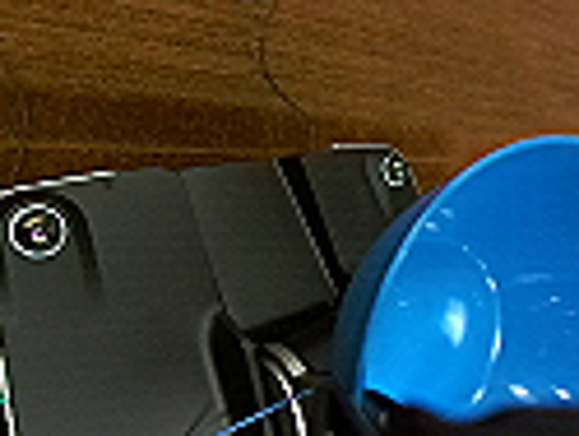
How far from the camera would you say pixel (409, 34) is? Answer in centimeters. 127 cm
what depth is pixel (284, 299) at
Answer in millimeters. 571 mm
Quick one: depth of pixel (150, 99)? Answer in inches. 33 in
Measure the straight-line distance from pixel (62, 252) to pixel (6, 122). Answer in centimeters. 39 cm
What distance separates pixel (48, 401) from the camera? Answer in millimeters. 400 mm
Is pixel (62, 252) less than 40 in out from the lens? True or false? True
